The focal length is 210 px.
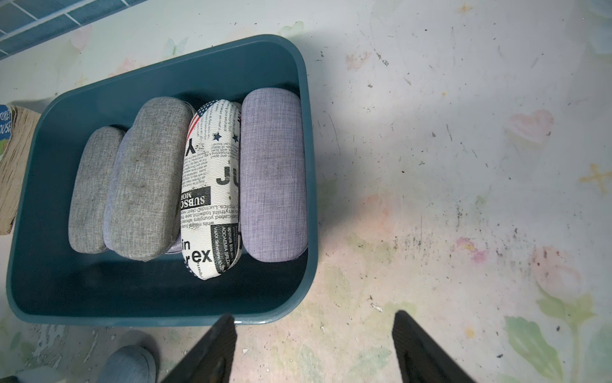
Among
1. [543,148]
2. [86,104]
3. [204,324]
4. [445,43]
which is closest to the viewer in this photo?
[204,324]

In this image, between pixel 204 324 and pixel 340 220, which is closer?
pixel 204 324

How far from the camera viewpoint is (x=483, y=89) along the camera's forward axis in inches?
8.96

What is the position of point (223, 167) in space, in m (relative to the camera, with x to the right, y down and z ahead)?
(-0.077, -0.025, 0.199)

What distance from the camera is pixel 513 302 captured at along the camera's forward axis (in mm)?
191

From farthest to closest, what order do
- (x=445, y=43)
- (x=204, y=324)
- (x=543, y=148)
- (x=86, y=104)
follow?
(x=86, y=104) → (x=445, y=43) → (x=543, y=148) → (x=204, y=324)

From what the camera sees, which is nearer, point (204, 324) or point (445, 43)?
point (204, 324)

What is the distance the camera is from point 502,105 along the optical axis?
221 mm

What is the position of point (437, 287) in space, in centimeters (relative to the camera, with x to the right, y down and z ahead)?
(12.5, 8.1, 20.6)

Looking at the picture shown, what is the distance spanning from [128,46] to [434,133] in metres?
0.513

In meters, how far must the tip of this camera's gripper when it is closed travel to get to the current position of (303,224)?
0.095

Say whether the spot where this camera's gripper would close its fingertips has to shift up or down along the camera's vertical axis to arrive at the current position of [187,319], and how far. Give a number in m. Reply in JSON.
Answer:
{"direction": "down", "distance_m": 0.046}

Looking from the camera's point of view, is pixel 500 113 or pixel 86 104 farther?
pixel 86 104

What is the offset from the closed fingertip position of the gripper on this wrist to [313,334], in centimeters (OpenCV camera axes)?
(0.5, 8.3, 12.9)

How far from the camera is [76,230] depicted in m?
0.272

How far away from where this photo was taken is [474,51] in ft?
0.776

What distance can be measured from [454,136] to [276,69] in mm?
202

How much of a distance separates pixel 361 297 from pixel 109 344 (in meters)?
0.327

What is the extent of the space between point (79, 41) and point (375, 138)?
591 millimetres

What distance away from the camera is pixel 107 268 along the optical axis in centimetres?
29.1

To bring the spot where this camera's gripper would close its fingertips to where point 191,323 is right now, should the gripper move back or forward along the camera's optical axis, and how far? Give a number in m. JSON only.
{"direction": "forward", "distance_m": 0.085}

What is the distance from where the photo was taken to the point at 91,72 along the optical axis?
15.51 inches

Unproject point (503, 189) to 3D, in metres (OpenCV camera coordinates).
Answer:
(0.190, -0.007, 0.208)

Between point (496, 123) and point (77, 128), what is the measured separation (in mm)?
506

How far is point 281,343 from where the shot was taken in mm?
230

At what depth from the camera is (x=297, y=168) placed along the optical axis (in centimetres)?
19.4

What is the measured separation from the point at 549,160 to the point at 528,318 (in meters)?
0.136
